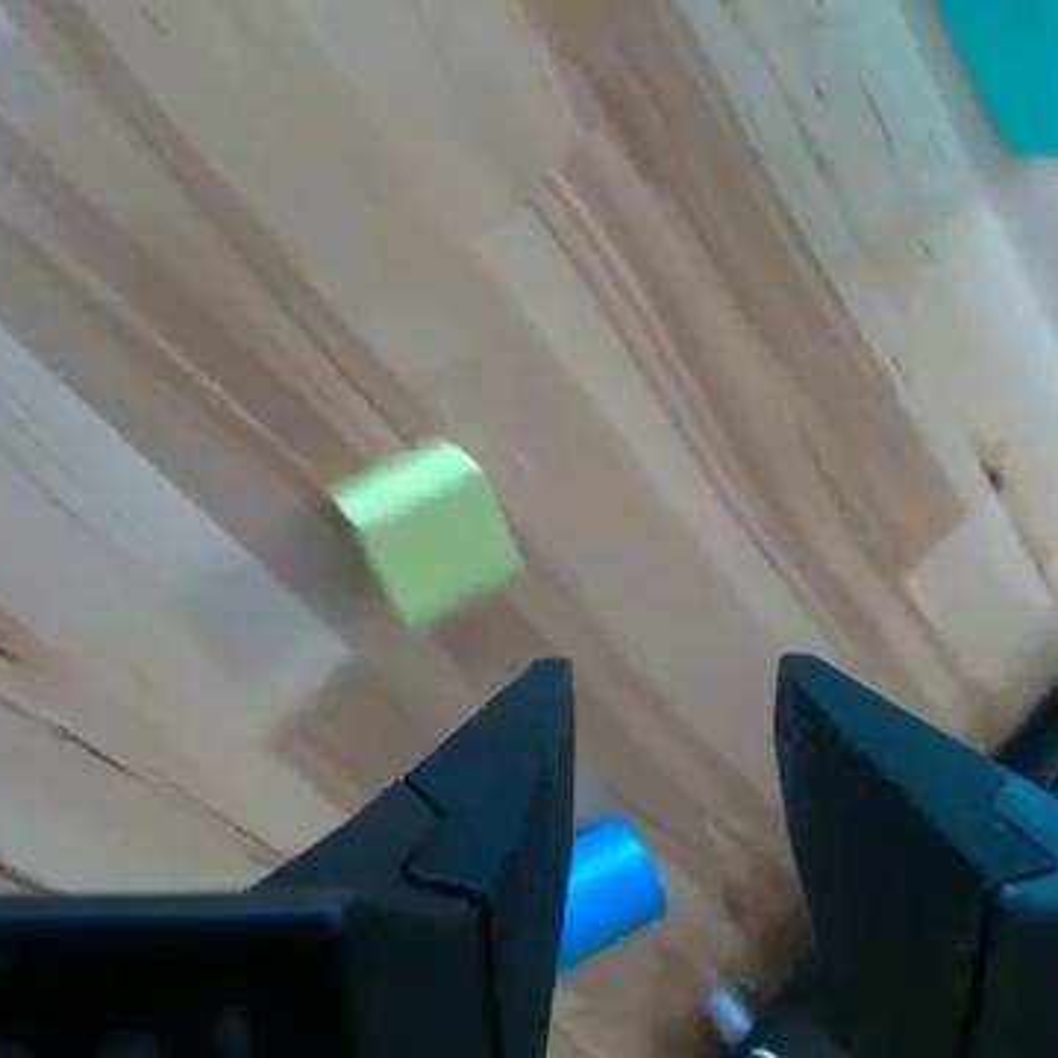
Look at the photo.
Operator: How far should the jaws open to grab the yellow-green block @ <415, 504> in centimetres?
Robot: 3.1 centimetres
